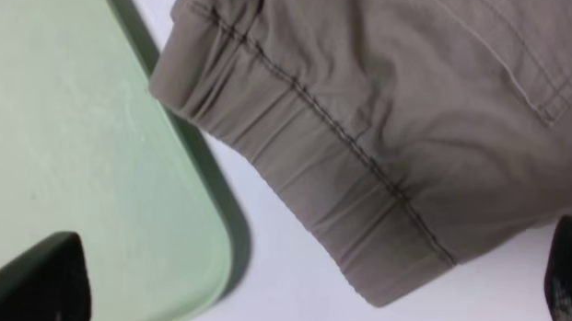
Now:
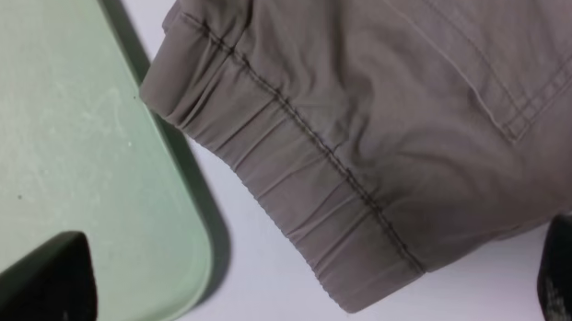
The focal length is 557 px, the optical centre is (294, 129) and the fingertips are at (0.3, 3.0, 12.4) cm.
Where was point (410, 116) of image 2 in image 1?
[437, 100]
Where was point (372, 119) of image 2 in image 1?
[396, 105]
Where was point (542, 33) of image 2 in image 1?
out of view
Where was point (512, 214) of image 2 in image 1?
[550, 201]
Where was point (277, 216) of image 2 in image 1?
[298, 210]
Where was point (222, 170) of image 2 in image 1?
[239, 163]
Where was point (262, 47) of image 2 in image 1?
[276, 33]
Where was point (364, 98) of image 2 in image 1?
[386, 83]
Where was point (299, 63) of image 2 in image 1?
[316, 48]
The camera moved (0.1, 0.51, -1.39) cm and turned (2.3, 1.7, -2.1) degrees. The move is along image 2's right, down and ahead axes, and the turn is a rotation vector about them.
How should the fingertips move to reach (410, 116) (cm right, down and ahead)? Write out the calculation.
In image 1: (437, 100)
Lens distortion: small
Without the rotation = (437, 100) rotated by (-2.3, -1.7, 2.1) degrees = (420, 127)
Disparity in y = 127 - 116 = 11 px
Pixels from centre = 127 - 129 = -2 px
Depth = (focal length * move down - pixels from centre * move ahead) / disparity = (557 * 0.51 - (-2) * (-1.39)) / 11 = (284.07 - 2.78) / 11 = 281.29 / 11 = 25.6 cm
Right of the camera = (x - centre x) * depth / focal length = (410 - 294) * 25.6 / 557 = 5.3 cm
Down from the camera = (y - centre y) * depth / focal length = (116 - 129) * 25.6 / 557 = -0.6 cm
From the fingertips = (right, down, depth) - fingertips = (5.3, -0.6, 25.6) - (0.3, 3.0, 12.4) = (5.0, -3.6, 13.2) cm
Between the fingers? no
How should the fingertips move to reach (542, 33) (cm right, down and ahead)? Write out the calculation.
In image 1: out of view, so can't triangulate
Depth by eye: about 24.1 cm
Right of the camera = (x - centre x) * depth / focal length = (542 - 294) * 24.1 / 557 = 10.7 cm
Down from the camera = (y - centre y) * depth / focal length = (33 - 129) * 24.1 / 557 = -4.2 cm
From the fingertips = (right, down, depth) - fingertips = (10.7, -4.2, 24.1) - (0.3, 3.0, 12.4) = (10.4, -7.2, 11.7) cm
Between the fingers? no
